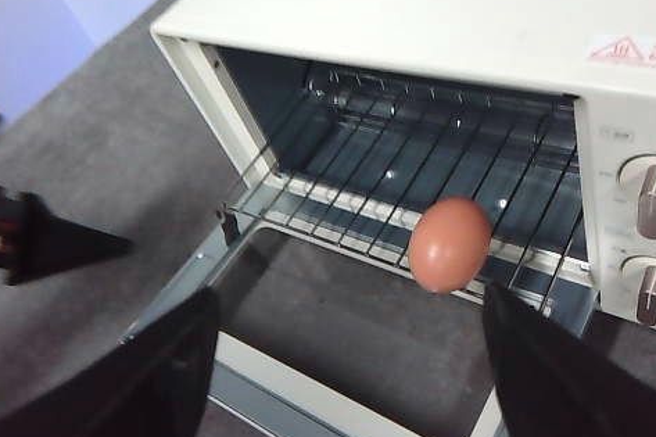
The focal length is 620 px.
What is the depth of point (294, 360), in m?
0.45
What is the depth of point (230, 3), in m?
0.41
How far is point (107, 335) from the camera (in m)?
0.52
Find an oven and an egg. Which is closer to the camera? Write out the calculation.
Oven: pixel (419, 38), depth ≈ 32.6 cm
Egg: pixel (447, 250), depth ≈ 36.7 cm
Compare the depths: 32.6 < 36.7
Closer to the camera: oven
